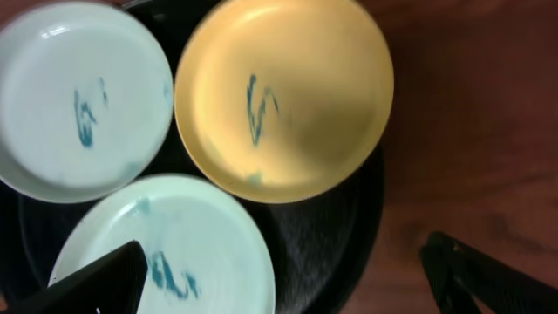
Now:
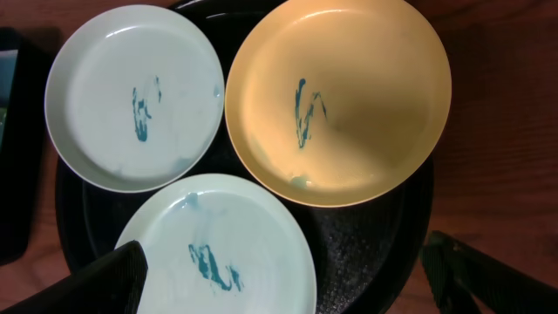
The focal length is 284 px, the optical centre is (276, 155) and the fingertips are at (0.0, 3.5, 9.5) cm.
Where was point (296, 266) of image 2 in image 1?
[254, 268]
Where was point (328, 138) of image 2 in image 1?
[281, 134]
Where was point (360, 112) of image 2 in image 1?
[311, 106]
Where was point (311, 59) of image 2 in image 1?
[261, 56]
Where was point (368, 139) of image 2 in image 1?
[319, 134]
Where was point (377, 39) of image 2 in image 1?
[322, 35]
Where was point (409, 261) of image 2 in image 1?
[366, 250]
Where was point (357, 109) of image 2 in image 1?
[307, 104]
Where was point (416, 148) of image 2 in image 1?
[363, 140]
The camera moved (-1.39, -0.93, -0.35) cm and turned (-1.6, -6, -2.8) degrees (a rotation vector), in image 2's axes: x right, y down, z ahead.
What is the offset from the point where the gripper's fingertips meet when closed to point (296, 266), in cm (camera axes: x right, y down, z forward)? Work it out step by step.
Match in image 1: (254, 268)
Lens distortion: small
With the camera's turn undone = (254, 268) rotated by (1.6, 6, 2.8) degrees = (279, 258)
Disparity in x = 279 − 296 = -17 px
Pixels from centre = 279 − 276 = 3 px
Depth = (focal length × move right − pixels from centre × move ahead) ÷ disparity = (284 × (-1.39) − 3 × (-0.35)) ÷ (-17) = (-394.76 − (-1.05)) ÷ (-17) = -393.71 ÷ (-17) = 23.2 cm
Right of the camera = (x − centre x) × depth ÷ focal length = (296 − 276) × 23.2 ÷ 284 = 1.6 cm
Down from the camera = (y − centre y) × depth ÷ focal length = (266 − 155) × 23.2 ÷ 284 = 9.1 cm
From the fingertips = (right, down, depth) − fingertips = (1.6, 9.1, 23.2) − (0.0, 3.5, 9.5) = (1.6, 5.6, 13.7) cm
If I closed now, would that point be between the fingertips? no
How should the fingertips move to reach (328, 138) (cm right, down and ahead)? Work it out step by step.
Match in image 1: (281, 134)
Lens distortion: small
With the camera's turn undone = (281, 134) rotated by (1.6, 6, 2.8) degrees = (312, 127)
Disparity in x = 312 − 328 = -16 px
Pixels from centre = 312 − 276 = 36 px
Depth = (focal length × move right − pixels from centre × move ahead) ÷ disparity = (284 × (-1.39) − 36 × (-0.35)) ÷ (-16) = (-394.76 − (-12.6)) ÷ (-16) = -382.16 ÷ (-16) = 23.9 cm
Right of the camera = (x − centre x) × depth ÷ focal length = (328 − 276) × 23.9 ÷ 284 = 4.4 cm
Down from the camera = (y − centre y) × depth ÷ focal length = (138 − 155) × 23.9 ÷ 284 = -1.4 cm
From the fingertips = (right, down, depth) − fingertips = (4.4, -1.4, 23.9) − (0.0, 3.5, 9.5) = (4.4, -4.9, 14.4) cm
If I closed now, would that point be between the fingertips? no
